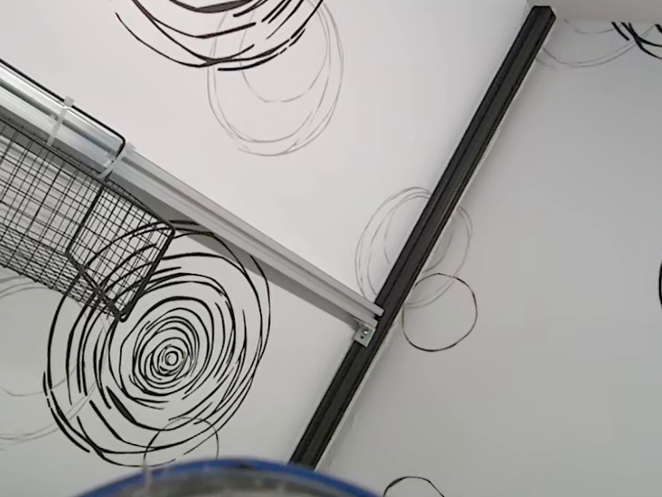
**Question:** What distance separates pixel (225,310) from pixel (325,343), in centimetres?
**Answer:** 20.6 centimetres

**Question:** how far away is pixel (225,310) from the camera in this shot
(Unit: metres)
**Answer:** 0.803 metres

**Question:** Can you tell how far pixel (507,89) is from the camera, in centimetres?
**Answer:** 100.8 centimetres

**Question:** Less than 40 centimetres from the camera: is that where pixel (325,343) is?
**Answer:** no

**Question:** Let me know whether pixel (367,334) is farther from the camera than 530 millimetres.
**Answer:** yes

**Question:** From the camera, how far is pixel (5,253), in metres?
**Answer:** 0.578 metres

